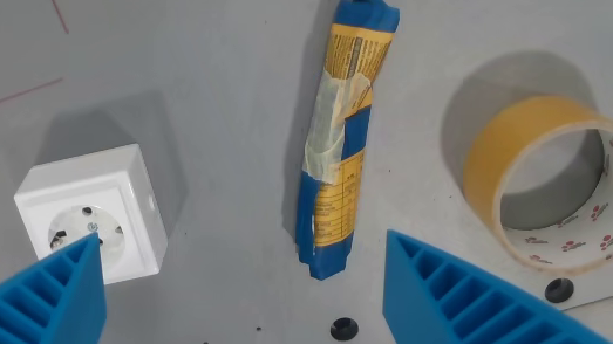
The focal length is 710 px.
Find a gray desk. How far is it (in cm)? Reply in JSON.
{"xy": [215, 98], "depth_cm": 39.2}
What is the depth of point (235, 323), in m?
0.456
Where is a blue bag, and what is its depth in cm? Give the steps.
Location: (341, 133)
Endpoints: (309, 126), (365, 138)
Size in pixels = sqrt((365 - 309)**2 + (138 - 126)**2) = 57 px
True size ~ 3.2 cm
Depth = focal length * true size / size in pixels = 710 * 3.2 / 57 = 39.9 cm
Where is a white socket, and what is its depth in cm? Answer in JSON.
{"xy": [95, 215], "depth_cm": 38.1}
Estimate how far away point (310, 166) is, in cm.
38.3
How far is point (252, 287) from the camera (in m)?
0.445
